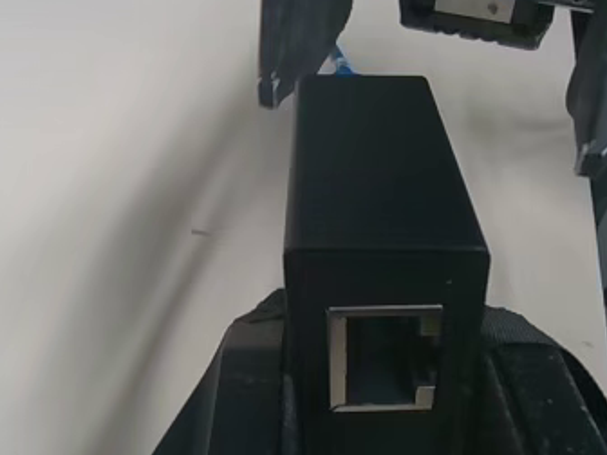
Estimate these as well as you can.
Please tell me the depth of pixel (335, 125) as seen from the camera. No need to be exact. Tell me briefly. 10 cm or so.
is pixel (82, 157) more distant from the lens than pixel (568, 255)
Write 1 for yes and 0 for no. 0
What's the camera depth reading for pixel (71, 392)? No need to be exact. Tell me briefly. 18 cm from the camera.
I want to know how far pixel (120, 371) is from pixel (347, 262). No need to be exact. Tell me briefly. Around 14 cm.
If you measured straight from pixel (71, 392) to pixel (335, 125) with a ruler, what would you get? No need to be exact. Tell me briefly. Estimated: 12 cm.
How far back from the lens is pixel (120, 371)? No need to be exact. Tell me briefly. 19 cm.
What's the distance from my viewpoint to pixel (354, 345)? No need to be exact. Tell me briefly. I'd estimate 8 cm.
